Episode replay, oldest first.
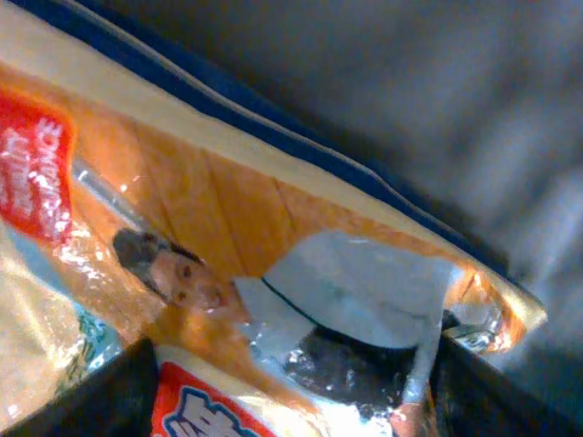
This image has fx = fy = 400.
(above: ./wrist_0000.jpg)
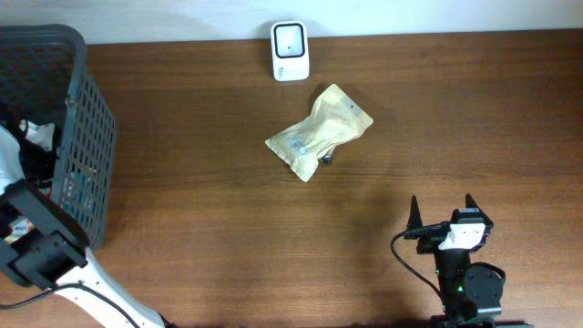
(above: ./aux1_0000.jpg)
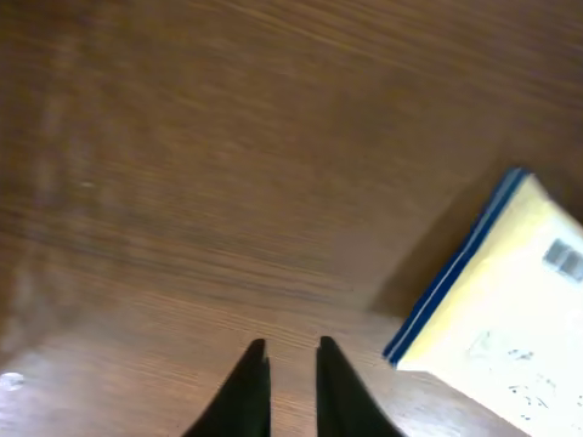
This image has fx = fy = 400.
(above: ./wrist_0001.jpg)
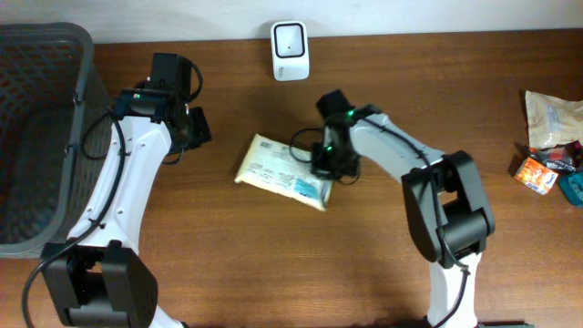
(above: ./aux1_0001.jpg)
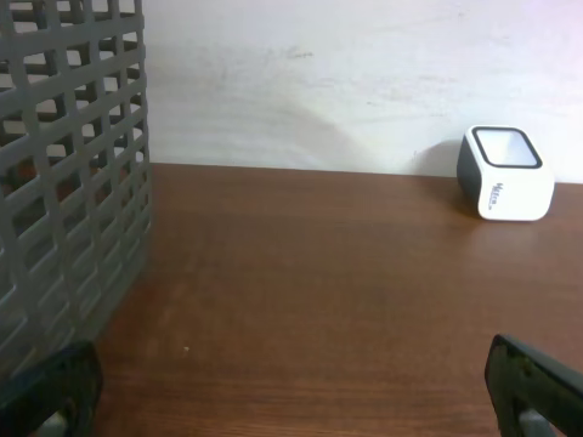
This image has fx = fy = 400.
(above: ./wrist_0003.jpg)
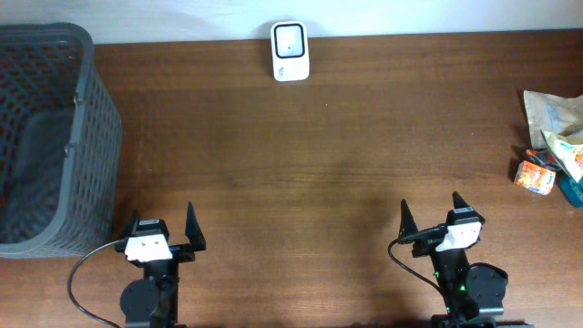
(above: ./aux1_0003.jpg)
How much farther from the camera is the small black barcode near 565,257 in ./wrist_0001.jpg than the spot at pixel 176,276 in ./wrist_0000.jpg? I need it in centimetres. 16.0 centimetres.
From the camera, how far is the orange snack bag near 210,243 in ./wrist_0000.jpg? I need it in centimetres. 7.7 centimetres.
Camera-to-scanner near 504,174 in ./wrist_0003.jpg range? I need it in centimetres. 47.7 centimetres.
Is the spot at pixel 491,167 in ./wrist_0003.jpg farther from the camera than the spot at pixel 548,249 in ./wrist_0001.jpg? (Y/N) Y.
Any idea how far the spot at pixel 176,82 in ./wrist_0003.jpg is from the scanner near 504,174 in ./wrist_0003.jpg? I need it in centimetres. 47.5 centimetres.
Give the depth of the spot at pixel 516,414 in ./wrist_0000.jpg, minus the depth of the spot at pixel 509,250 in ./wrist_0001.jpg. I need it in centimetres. -17.9 centimetres.
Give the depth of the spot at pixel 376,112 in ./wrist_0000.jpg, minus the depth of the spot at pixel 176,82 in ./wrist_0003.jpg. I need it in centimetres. -50.2 centimetres.
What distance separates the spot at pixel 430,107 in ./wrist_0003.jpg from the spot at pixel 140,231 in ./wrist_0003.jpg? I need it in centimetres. 44.4 centimetres.
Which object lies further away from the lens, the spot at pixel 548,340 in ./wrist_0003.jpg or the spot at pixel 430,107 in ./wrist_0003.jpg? The spot at pixel 430,107 in ./wrist_0003.jpg.
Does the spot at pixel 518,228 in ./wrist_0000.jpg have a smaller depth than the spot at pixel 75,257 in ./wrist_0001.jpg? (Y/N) Y.
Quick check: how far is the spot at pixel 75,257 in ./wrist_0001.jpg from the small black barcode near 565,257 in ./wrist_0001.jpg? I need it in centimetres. 30.6 centimetres.
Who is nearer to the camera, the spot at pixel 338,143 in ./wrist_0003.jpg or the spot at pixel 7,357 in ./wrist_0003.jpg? The spot at pixel 7,357 in ./wrist_0003.jpg.
